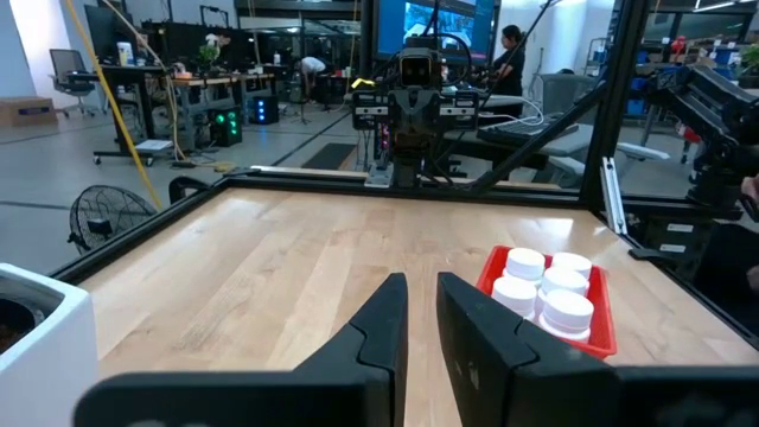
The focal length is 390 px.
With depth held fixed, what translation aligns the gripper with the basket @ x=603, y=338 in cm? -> right by 15 centimeters, then down by 13 centimeters
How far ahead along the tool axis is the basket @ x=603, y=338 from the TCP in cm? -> 14 centimeters
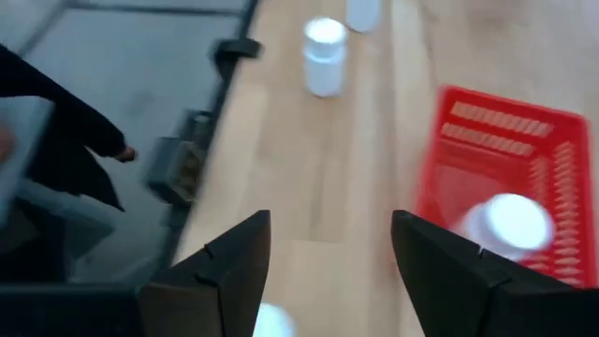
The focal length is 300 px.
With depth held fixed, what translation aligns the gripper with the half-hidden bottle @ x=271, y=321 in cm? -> left by 3 centimeters, then down by 13 centimeters
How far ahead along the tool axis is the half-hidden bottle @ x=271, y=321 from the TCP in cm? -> 8 centimeters
